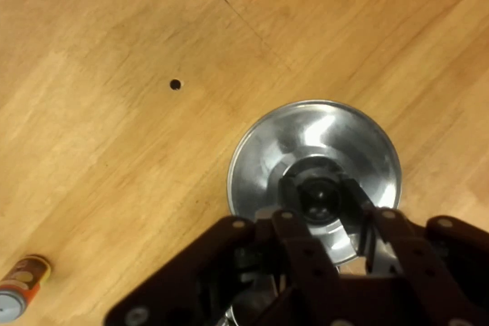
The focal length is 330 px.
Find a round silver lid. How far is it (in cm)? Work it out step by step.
Pixel: (318, 129)
Edge pixels: (230, 163), (394, 150)
Span in pixels = √((394 - 230)² + (163 - 150)²) = 165 px
Real span ≈ 8.9 cm
Distance from the camera = focal length × real span / span in pixels = 330 × 8.9 / 165 = 17.8 cm
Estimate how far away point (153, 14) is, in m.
0.267
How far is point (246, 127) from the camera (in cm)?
30.7
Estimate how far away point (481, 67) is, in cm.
34.6
